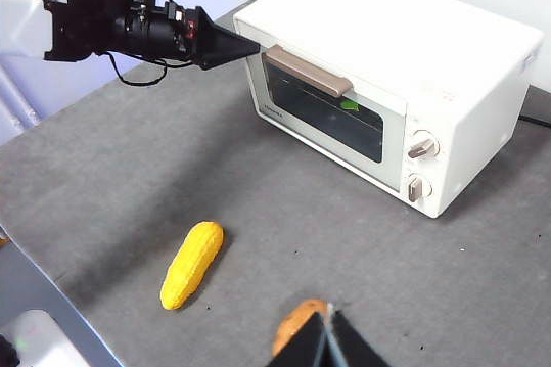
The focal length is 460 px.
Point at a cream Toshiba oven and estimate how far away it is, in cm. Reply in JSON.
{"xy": [402, 92], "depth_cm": 52.5}
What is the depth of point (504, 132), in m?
0.666
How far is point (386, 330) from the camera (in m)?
0.574
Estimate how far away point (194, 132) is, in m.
0.800
